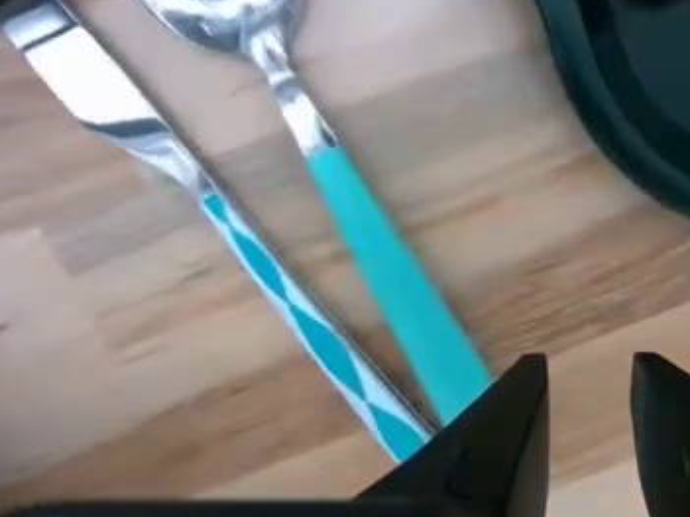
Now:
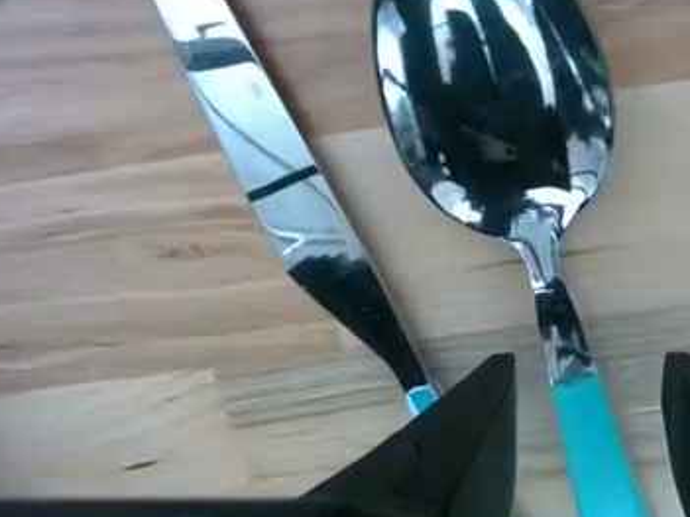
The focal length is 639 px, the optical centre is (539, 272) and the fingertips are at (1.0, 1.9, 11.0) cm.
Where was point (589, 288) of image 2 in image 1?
[320, 87]
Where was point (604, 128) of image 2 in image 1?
out of view
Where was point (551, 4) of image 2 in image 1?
out of view
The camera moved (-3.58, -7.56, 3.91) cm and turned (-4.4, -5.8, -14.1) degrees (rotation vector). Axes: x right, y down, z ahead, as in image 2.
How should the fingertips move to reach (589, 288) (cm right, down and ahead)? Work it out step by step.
Match in image 1: (320, 87)
Lens distortion: small
Without the rotation = (320, 87) rotated by (4.4, 5.8, 14.1) degrees = (442, -2)
Shift in y = -2 - 288 = -290 px
Pixels from centre = -2 - 272 = -274 px
Depth = (focal length × move down - pixels from centre × move ahead) / shift = (639 × (-7.56) - (-274) × 3.91) / (-290) = (-4830.84 - (-1071.34)) / (-290) = -3759.5 / (-290) = 13.0 cm
Right of the camera = (x - centre x) × depth / focal length = (589 - 539) × 13.0 / 639 = 1.0 cm
Down from the camera = (y - centre y) × depth / focal length = (288 - 272) × 13.0 / 639 = 0.3 cm
From the fingertips = (right, down, depth) - fingertips = (1.0, 0.3, 13.0) - (1.0, 1.9, 11.0) = (0.0, -1.6, 2.0) cm
Between the fingers? no
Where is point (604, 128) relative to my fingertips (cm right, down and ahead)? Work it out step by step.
Match in image 1: out of view, so can't triangulate
Estimated depth ≈ 11.3 cm
Right of the camera = (x - centre x) × depth / focal length = (604 - 539) × 11.3 / 639 = 1.1 cm
Down from the camera = (y - centre y) × depth / focal length = (128 - 272) × 11.3 / 639 = -2.5 cm
From the fingertips = (right, down, depth) - fingertips = (1.1, -2.5, 11.3) - (1.0, 1.9, 11.0) = (0.1, -4.4, 0.3) cm
Between the fingers? no
